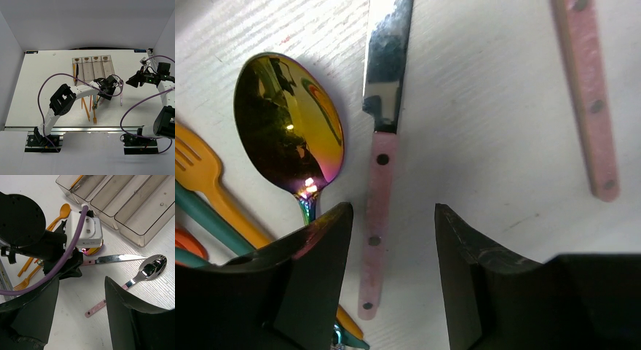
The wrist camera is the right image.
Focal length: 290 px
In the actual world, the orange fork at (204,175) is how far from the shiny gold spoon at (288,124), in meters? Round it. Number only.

0.06

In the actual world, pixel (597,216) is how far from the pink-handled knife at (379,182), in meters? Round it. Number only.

0.13

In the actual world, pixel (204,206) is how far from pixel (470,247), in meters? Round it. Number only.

0.13

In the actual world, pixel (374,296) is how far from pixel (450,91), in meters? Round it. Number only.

0.13

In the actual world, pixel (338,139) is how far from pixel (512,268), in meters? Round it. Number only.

0.09

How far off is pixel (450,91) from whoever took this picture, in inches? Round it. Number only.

5

